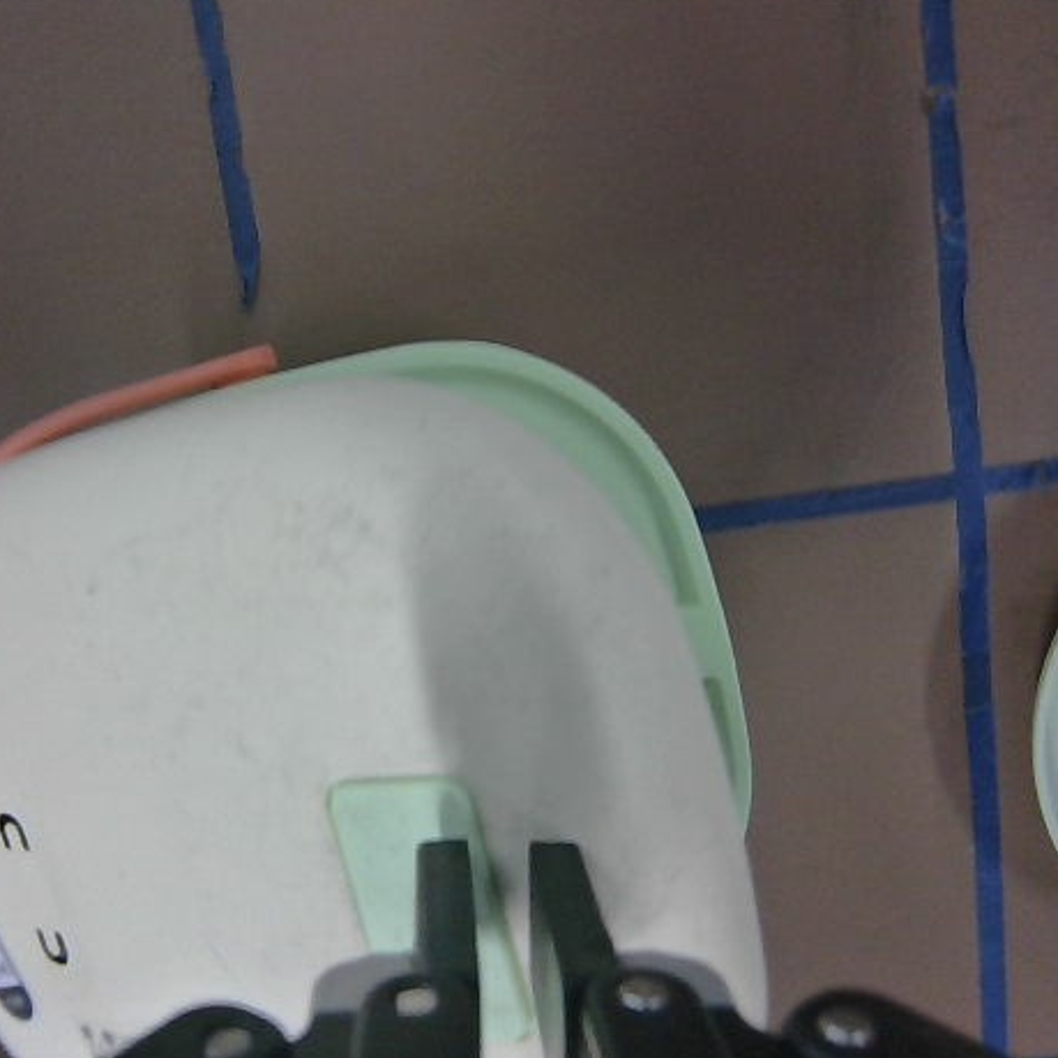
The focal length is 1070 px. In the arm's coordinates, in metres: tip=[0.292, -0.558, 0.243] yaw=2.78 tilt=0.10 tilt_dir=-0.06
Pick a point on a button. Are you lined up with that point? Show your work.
Button: at (388, 842)
Spot straight below the gripper: (501, 858)
Offset right in the picture ≈ -0.020 m
Offset up in the picture ≈ -0.001 m
Picture right, in the arm's axes = (cos(yaw), sin(yaw)) = (cos(2.78), sin(2.78)) = (-0.935, 0.354)
Picture up, in the arm's axes = (-sin(yaw), cos(yaw)) = (-0.354, -0.935)
Move = offset right × picture right + offset up × picture up = -0.020 × (-0.935, 0.354) + (-0.001) × (-0.354, -0.935) = (0.019, -0.006) m
New position = tip + move = (0.292, -0.558) + (0.019, -0.006) = (0.311, -0.564) m
Distance to move = √(0.019² + (-0.006)²) = 0.01992 m
Lined up (within 0.02 m)? 0.01992 < 0.02, so yes
